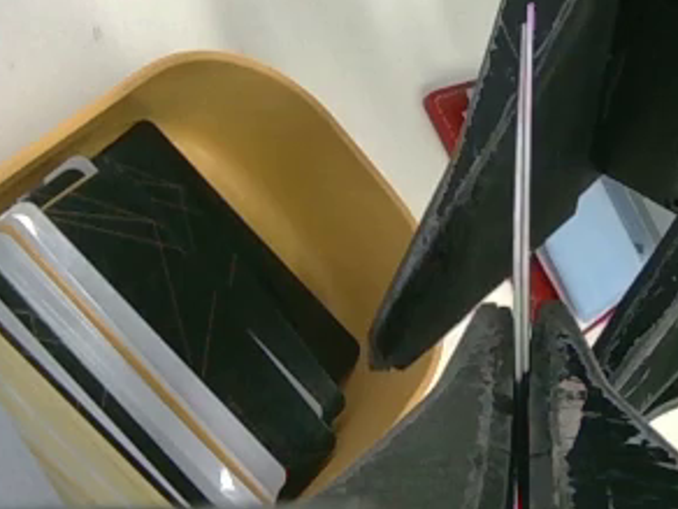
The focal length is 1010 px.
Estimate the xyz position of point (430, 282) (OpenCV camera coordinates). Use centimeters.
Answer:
(1.7, 0.5, 18.0)

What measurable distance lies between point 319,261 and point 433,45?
122mm

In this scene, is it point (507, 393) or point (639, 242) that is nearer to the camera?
point (507, 393)

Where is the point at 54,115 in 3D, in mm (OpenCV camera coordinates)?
(-70, -36, 270)

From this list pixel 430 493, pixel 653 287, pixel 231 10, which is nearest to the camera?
pixel 430 493

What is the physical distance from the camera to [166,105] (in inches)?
10.30

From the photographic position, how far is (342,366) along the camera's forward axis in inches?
10.80

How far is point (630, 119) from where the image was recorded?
0.20 metres

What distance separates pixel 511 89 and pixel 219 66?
0.328 feet

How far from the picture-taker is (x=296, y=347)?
0.845 ft

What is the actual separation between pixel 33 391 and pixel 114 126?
0.07 meters

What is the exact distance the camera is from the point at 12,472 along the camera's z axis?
0.18m

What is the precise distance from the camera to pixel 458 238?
180 millimetres

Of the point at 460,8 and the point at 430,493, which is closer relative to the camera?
the point at 430,493

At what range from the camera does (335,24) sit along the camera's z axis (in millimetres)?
344

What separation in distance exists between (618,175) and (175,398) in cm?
10.8

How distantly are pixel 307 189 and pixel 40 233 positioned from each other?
0.08m

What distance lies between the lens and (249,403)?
242 mm

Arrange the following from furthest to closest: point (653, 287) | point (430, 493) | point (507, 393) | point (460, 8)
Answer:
point (460, 8) > point (653, 287) > point (507, 393) > point (430, 493)

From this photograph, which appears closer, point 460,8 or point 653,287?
point 653,287

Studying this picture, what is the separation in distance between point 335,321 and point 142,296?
6.3cm

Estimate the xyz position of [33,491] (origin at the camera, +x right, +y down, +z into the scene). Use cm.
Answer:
(-4.9, 3.9, 18.0)

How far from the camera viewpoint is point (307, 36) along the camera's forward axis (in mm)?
335
